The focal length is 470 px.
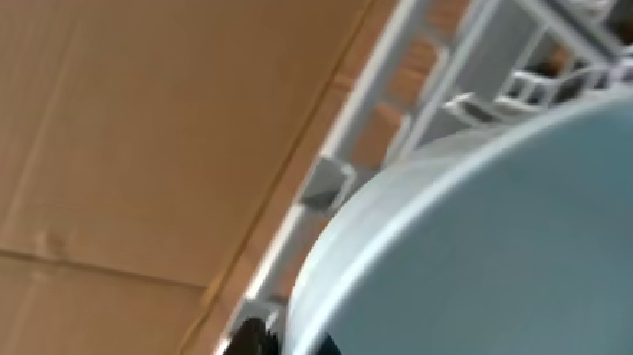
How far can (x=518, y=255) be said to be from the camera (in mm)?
122

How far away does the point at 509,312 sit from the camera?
12.7 centimetres

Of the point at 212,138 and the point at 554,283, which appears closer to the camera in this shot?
the point at 554,283

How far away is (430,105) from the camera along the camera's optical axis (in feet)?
0.852

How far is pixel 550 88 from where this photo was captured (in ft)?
0.841

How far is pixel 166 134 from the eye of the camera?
1.325 ft

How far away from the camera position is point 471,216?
0.115 meters

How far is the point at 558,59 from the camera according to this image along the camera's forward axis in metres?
0.269

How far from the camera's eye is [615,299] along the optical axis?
0.423ft

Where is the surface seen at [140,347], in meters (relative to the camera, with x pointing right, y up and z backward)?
(-0.195, -0.187, -0.499)

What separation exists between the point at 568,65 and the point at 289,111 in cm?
25.0

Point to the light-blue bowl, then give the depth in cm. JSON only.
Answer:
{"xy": [502, 263], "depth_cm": 12.2}

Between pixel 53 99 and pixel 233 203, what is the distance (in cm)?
19.1

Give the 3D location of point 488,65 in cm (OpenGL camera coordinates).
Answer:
(9.3, 6.2, -26.5)

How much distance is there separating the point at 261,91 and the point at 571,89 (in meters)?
0.255

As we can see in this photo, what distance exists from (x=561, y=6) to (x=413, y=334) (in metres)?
0.155

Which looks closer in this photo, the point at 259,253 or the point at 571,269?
the point at 571,269

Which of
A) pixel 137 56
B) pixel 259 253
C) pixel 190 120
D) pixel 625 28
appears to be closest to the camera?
pixel 625 28
